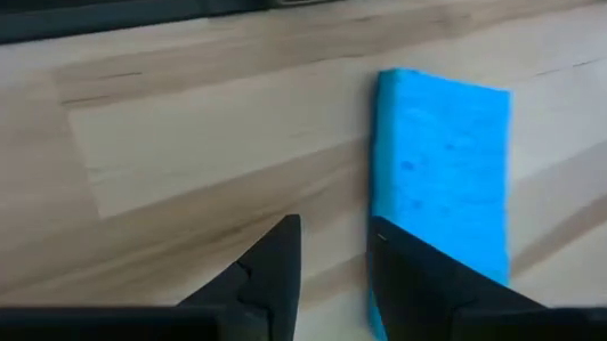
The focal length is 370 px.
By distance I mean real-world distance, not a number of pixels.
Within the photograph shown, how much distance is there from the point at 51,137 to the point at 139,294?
5.2 centimetres

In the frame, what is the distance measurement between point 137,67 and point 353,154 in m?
0.081

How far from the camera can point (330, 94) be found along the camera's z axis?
0.143 metres

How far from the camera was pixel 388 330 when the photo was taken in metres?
0.089

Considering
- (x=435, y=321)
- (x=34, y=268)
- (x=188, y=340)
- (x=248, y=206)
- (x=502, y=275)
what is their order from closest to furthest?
(x=188, y=340)
(x=435, y=321)
(x=34, y=268)
(x=248, y=206)
(x=502, y=275)

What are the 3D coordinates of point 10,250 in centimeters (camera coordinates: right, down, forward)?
(-7.8, 2.1, 9.8)

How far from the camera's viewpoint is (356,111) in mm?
147

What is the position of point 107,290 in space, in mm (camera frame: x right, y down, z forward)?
(-57, 35, 107)

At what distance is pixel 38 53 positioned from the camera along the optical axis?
0.102m

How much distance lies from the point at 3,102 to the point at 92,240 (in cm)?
4.4

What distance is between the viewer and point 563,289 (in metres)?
0.193

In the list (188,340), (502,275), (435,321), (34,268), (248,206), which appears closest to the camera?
(188,340)

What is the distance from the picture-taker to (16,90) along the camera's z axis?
0.100 m

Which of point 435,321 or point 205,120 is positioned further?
point 205,120

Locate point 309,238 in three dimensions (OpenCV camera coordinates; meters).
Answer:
(0.002, 0.025, 0.136)

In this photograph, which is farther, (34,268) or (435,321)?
(34,268)

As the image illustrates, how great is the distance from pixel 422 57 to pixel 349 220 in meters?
0.079

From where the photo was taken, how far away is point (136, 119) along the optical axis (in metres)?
0.113

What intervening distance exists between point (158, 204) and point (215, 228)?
0.019m

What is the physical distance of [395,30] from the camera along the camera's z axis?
0.157 metres

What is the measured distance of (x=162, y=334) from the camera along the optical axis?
0.036 metres

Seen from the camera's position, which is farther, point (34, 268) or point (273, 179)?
point (273, 179)

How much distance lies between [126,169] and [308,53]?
0.250ft
